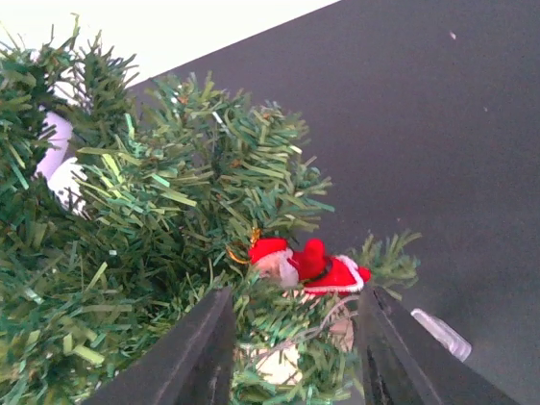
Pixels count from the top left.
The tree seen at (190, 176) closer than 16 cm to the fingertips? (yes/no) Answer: Yes
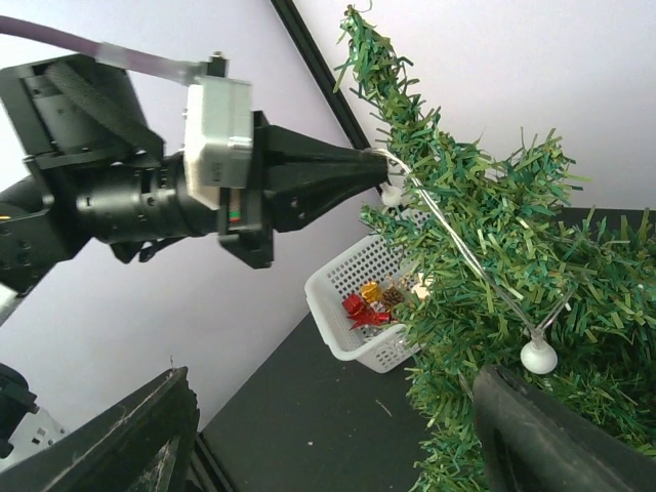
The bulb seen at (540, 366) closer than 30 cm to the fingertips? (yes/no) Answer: Yes
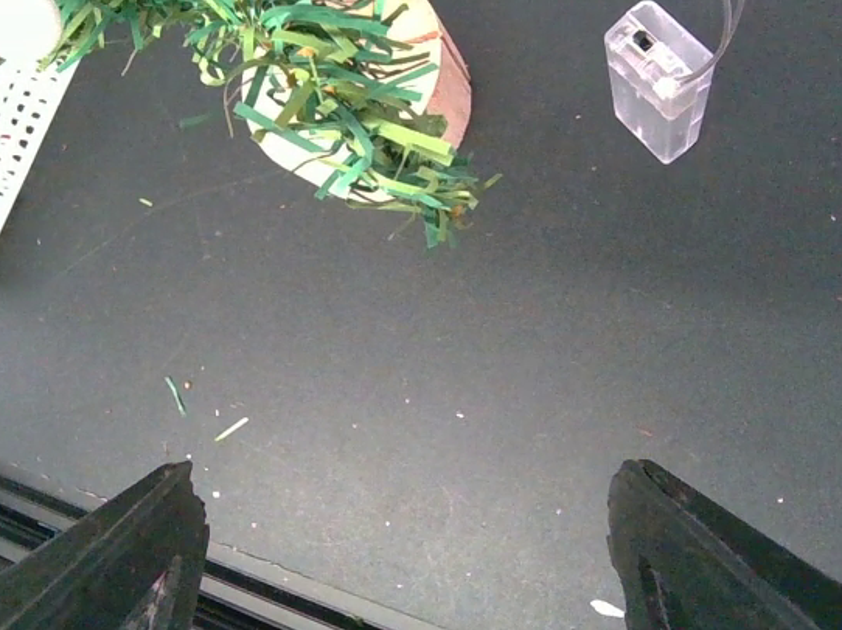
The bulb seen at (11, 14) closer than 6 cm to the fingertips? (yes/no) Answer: No
